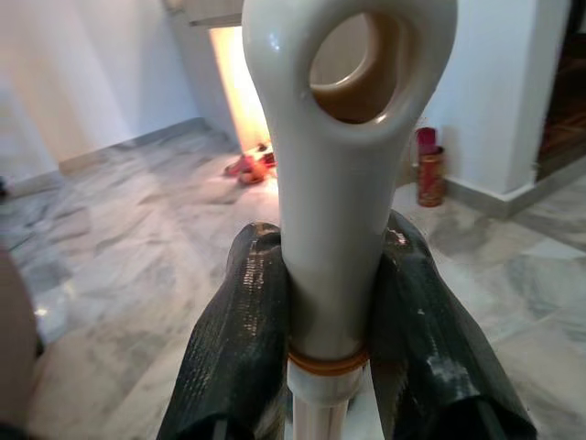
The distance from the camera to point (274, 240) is 3.1 inches.
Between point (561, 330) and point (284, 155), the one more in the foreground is point (284, 155).
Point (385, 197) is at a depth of 2.6 inches.
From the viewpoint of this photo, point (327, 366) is 3.5 inches away.
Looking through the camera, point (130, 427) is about 36.7 inches away.
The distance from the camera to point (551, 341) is 36.4 inches.
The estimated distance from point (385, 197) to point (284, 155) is 0.8 inches.
